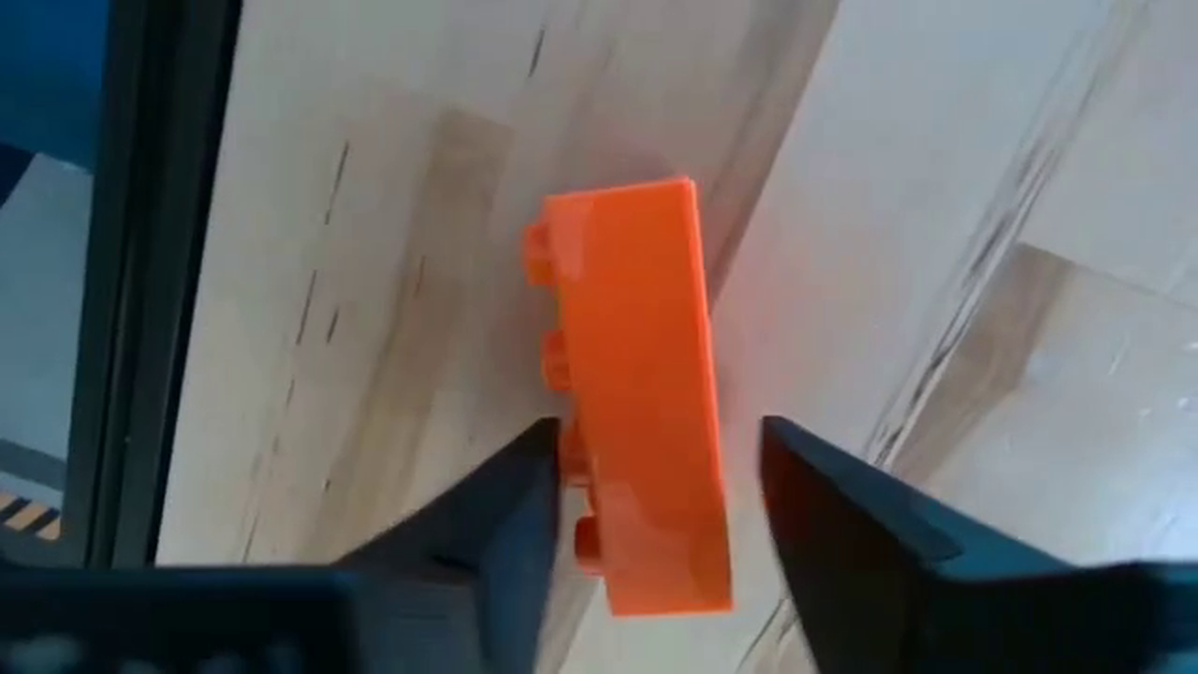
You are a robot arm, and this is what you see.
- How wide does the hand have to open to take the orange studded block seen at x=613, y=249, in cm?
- 1.9 cm.
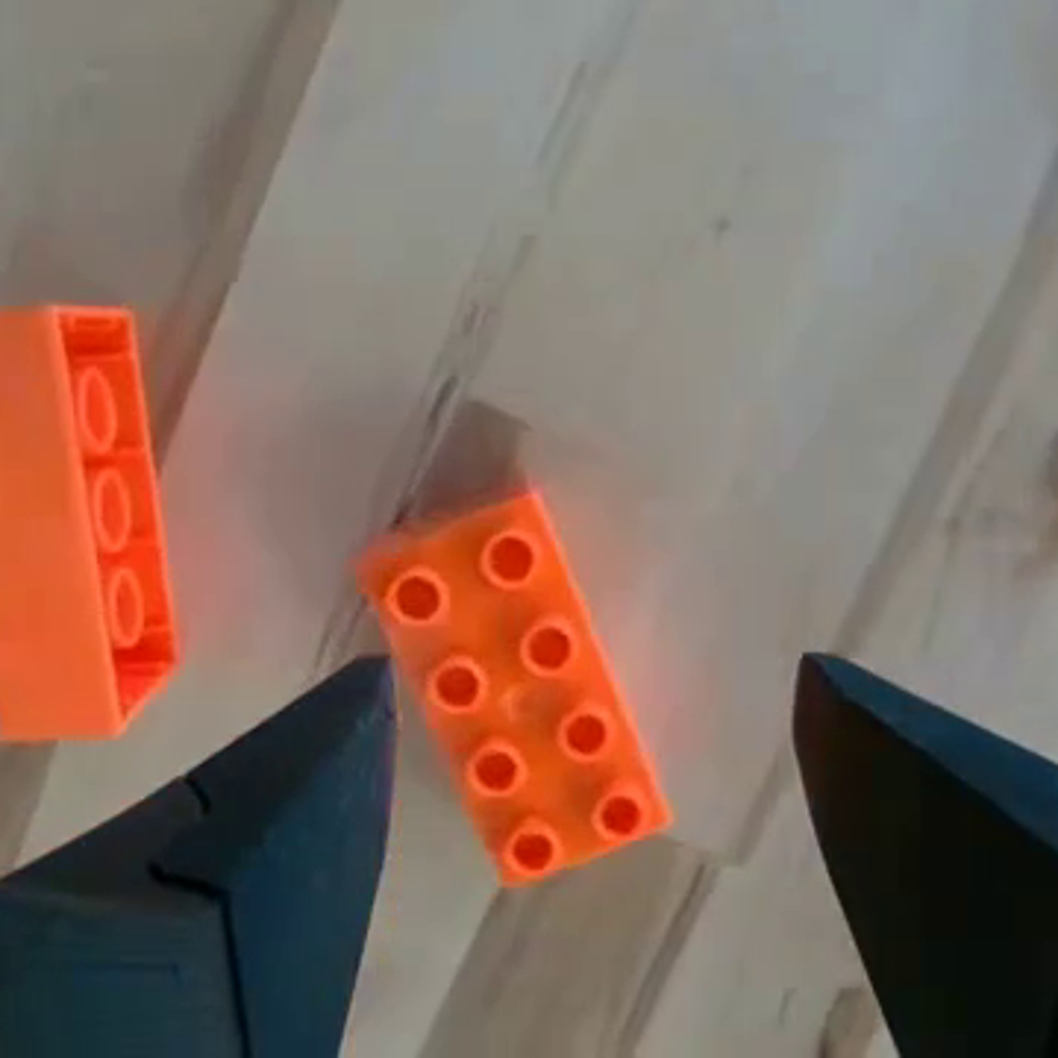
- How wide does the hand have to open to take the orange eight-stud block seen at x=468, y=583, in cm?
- 3.0 cm.
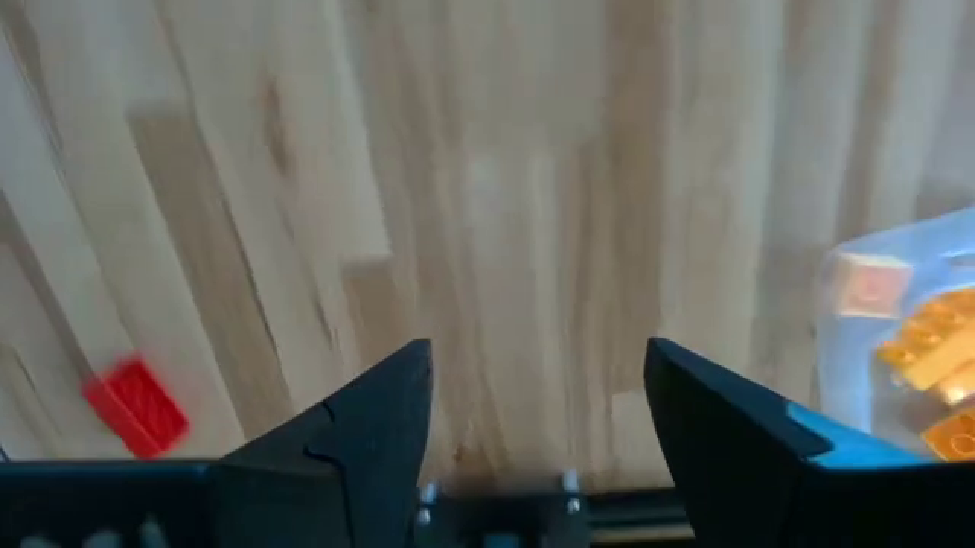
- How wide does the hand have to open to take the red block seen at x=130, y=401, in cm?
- 4.2 cm.
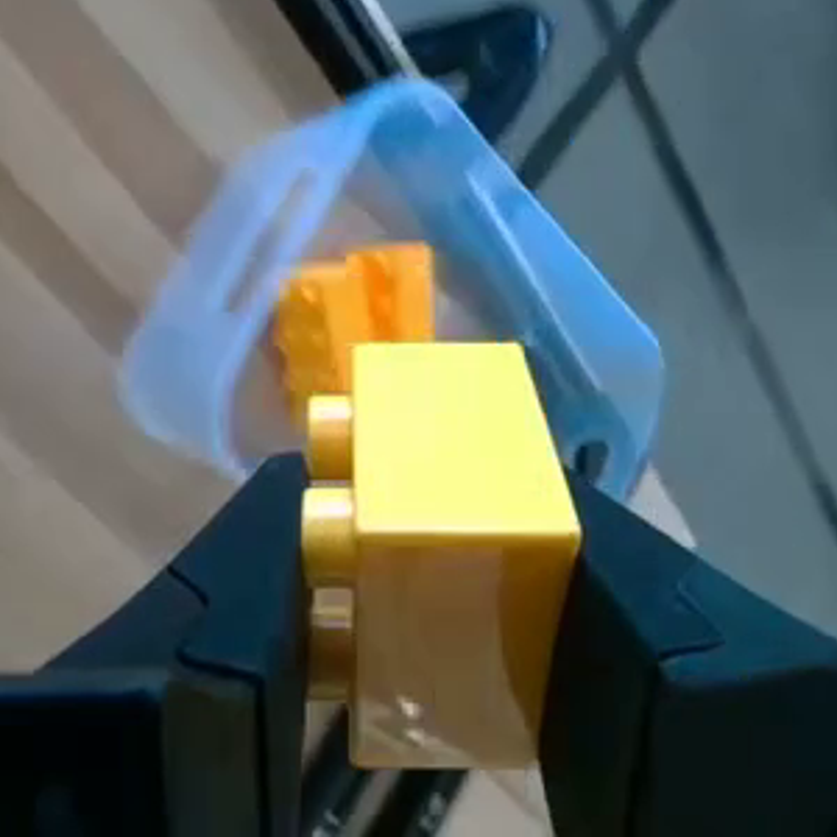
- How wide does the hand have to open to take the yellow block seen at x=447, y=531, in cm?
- 2.4 cm.
